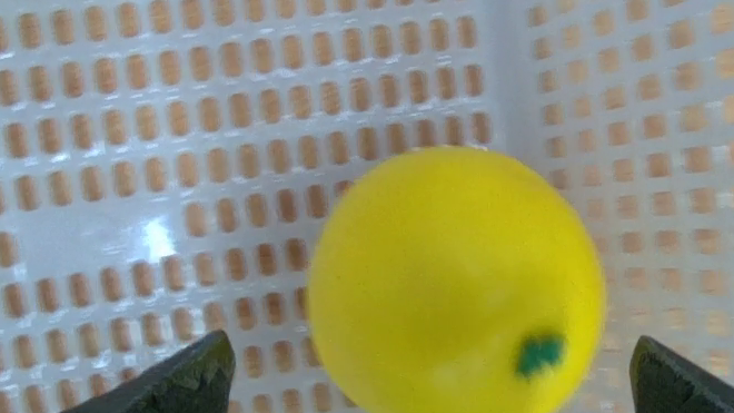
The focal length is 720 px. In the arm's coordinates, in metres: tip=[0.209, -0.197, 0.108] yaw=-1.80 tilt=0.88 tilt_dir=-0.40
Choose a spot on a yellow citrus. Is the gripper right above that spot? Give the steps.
Yellow citrus: at (456, 300)
Going straight down, the gripper lands at: (415, 341)
Offset right in the image ≈ 0.009 m
Offset up in the image ≈ 0.009 m
Image right, in the arm's axes = (cos(yaw), sin(yaw)) = (cos(-1.80), sin(-1.80)) = (-0.227, -0.974)
Image up, in the arm's axes = (-sin(yaw), cos(yaw)) = (0.974, -0.227)
Move = offset right * image right + offset up * image up = 0.009 * (-0.227, -0.974) + 0.009 * (0.974, -0.227) = (0.007, -0.011) m
New position = tip + move = (0.209, -0.197) + (0.007, -0.011) = (0.216, -0.208) m
Distance to move = sqrt(0.007^2 + (-0.011)^2) = 0.013 m
Lined up (within 0.02 m)? 0.013 < 0.02, so yes
